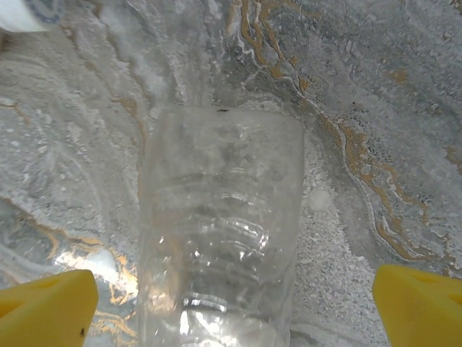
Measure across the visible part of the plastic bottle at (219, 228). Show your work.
Physical span ≈ 8.5 cm
Opposite edges: (141, 225), (297, 231)
Apparent span = √((297 - 141)² + (231 - 225)²) = 156 px
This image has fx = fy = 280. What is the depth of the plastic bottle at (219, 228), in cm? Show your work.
Depth = focal length · physical span / apparent span = 280 · 8.5 / 156 = 15.3 cm
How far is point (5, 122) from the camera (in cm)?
15.3
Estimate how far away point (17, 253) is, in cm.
16.1
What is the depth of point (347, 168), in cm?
14.8
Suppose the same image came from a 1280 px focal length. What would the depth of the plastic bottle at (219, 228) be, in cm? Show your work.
Depth = focal length · physical span / apparent span = 1280 · 8.5 / 156 = 69.7 cm
